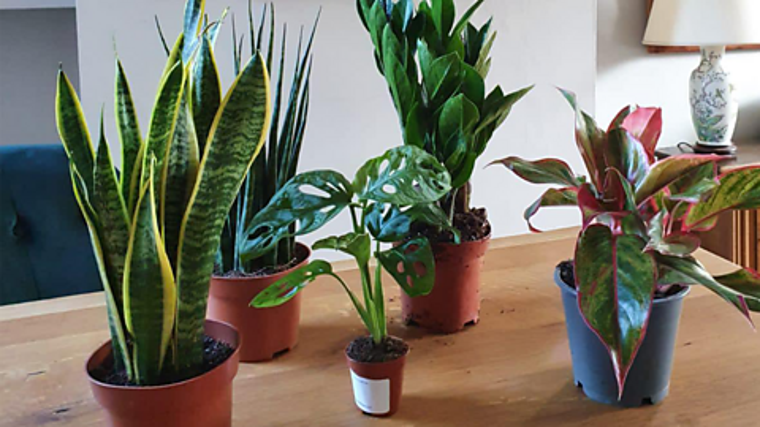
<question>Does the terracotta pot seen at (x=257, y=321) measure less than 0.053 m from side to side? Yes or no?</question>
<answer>no</answer>
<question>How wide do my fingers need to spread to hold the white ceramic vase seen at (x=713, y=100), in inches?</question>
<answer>4.1 in</answer>
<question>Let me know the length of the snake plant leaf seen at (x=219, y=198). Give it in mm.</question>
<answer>292 mm</answer>
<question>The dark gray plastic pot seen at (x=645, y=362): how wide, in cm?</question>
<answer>11.2 cm</answer>
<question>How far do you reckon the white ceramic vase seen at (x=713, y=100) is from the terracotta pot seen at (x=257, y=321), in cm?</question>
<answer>169.5 cm</answer>
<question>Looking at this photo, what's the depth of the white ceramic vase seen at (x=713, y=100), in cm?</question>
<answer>260.4 cm</answer>
